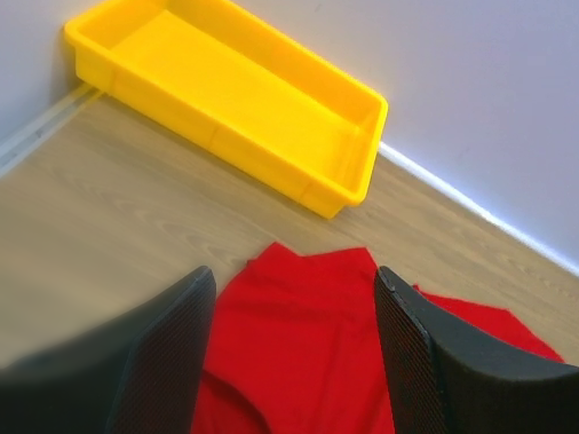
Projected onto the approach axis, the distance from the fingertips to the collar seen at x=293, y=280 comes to 18 cm.
